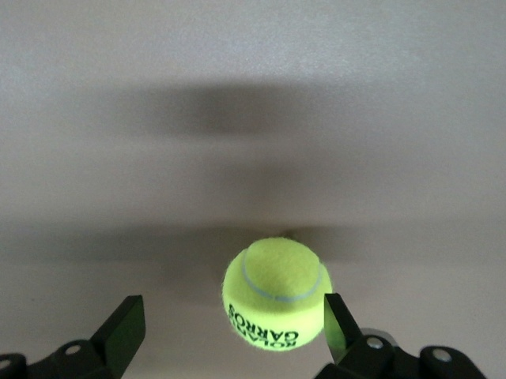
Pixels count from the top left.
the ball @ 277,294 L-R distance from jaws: right: 24mm
